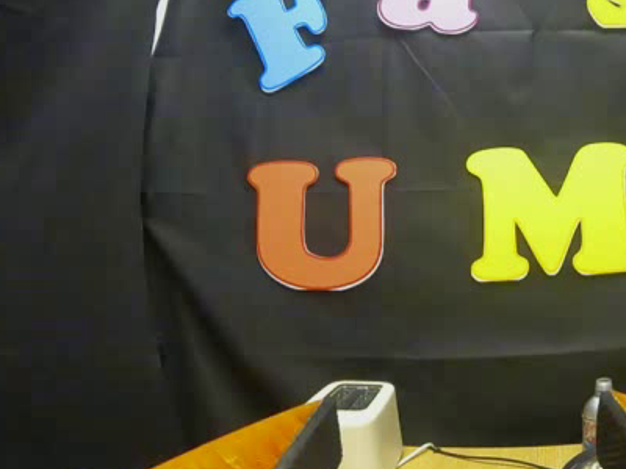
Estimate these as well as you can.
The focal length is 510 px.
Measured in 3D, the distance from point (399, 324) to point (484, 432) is 11.6 in.
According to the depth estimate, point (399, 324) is 37.0 in from the camera.
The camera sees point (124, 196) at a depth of 41.5 in.
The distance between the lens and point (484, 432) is 34.0 in.
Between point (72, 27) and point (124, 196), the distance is 17.8 in.
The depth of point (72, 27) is 38.1 in.
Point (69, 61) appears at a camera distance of 37.9 in.
